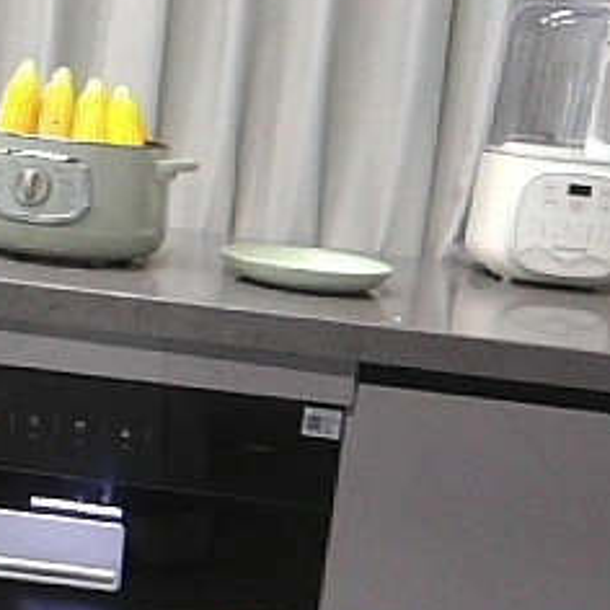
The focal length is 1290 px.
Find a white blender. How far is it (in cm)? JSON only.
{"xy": [557, 187], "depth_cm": 165.4}
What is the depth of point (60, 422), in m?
1.323
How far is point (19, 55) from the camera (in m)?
1.852
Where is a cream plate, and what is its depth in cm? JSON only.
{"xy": [308, 264], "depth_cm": 154.3}
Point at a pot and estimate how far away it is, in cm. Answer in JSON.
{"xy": [34, 195], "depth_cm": 135.5}
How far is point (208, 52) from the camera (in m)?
1.847
